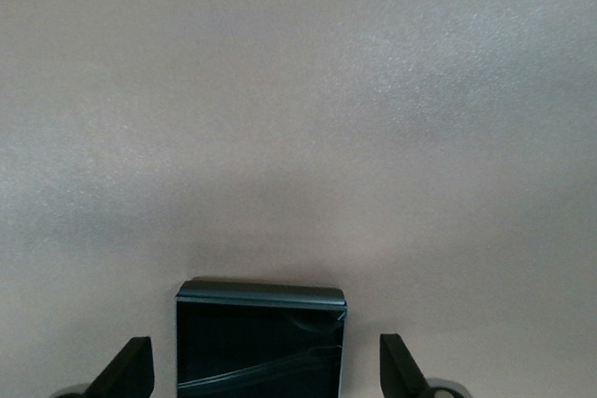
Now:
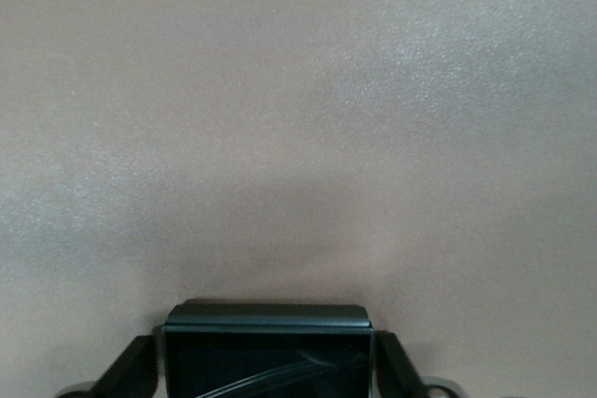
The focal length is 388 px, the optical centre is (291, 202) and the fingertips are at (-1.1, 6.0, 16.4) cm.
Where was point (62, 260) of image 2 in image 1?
[90, 239]
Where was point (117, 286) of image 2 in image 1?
[135, 263]
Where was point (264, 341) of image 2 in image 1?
[258, 313]
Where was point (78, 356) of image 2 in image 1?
[99, 321]
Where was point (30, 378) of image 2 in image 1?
[57, 337]
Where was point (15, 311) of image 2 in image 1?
[48, 280]
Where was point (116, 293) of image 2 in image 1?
[134, 269]
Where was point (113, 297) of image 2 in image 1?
[131, 272]
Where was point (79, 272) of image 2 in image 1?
[104, 250]
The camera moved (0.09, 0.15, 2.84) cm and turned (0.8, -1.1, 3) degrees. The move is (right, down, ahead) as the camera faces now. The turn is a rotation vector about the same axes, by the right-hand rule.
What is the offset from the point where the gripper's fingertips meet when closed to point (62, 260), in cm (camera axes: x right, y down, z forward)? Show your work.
Same point in image 1: (90, 239)
Lens distortion: small
Corrected for the turn = (90, 239) rotated by (-0.8, 1.1, -3) degrees = (101, 254)
Parallax in x = 101 − 62 = 39 px
Pixels from centre = 101 − 291 = -190 px
Depth = (focal length × move right − pixels from centre × move ahead) ÷ parallax = (388 × 0.09 − (-190) × 2.84) ÷ 39 = (34.92 − (-539.6)) ÷ 39 = 574.52 ÷ 39 = 14.7 cm
Right of the camera ≈ -8.8 cm
Down from the camera ≈ 2.3 cm
Offset = (right, down, depth) − fingertips = (-8.8, 2.3, 14.7) − (-1.1, 6.0, 16.4) = (-7.7, -3.7, -1.7) cm
Is that point where the fingertips would close? no
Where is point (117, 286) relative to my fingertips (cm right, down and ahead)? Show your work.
Same point in image 1: (135, 263)
Lens distortion: small
Corrected for the turn = (135, 263) rotated by (-0.8, 1.1, -3) degrees = (147, 276)
Parallax in x = 147 − 117 = 30 px
Pixels from centre = 147 − 291 = -144 px
Depth = (focal length × move right − pixels from centre × move ahead) ÷ parallax = (388 × 0.09 − (-144) × 2.84) ÷ 30 = (34.92 − (-408.96)) ÷ 30 = 443.88 ÷ 30 = 14.8 cm
Right of the camera = (x − centre x) × depth ÷ focal length = (117 − 291) × 14.8 ÷ 388 = -6.6 cm
Down from the camera = (y − centre y) × depth ÷ focal length = (286 − 202) × 14.8 ÷ 388 = 3.2 cm
Offset = (right, down, depth) − fingertips = (-6.6, 3.2, 14.8) − (-1.1, 6.0, 16.4) = (-5.5, -2.8, -1.6) cm
Is that point where the fingertips would close? no
